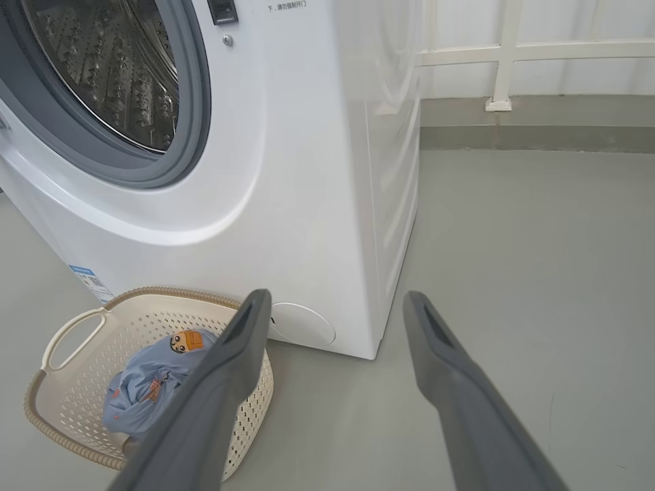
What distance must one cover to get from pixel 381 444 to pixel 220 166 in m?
0.379

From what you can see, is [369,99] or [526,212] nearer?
[369,99]

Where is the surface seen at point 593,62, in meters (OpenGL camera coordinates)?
(0.724, 0.499, -0.896)

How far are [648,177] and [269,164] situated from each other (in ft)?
2.840

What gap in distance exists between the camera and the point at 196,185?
388mm

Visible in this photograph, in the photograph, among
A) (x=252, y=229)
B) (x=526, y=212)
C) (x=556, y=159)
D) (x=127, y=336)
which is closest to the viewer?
(x=252, y=229)

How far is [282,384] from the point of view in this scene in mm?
499

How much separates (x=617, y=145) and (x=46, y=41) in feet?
3.699

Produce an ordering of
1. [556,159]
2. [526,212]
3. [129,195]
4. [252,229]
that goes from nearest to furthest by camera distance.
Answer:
[252,229]
[129,195]
[526,212]
[556,159]

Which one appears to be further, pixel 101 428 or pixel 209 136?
pixel 101 428

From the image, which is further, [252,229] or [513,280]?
[513,280]

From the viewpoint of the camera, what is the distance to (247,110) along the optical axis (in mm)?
299

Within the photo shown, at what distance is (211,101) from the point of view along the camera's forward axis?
0.310 metres

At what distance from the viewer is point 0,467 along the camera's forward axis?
46.4 cm

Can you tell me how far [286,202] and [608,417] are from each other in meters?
0.452

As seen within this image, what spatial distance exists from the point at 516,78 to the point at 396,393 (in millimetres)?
976

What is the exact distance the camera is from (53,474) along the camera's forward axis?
44.9cm

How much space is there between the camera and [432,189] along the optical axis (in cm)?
82.8

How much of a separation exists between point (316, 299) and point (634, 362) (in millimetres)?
428

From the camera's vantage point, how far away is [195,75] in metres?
0.292

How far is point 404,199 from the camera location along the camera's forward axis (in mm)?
559

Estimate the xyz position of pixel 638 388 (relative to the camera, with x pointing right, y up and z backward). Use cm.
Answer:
(38.7, -17.8, -41.0)

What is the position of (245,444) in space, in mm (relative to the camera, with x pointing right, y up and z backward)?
(-101, -247, -416)
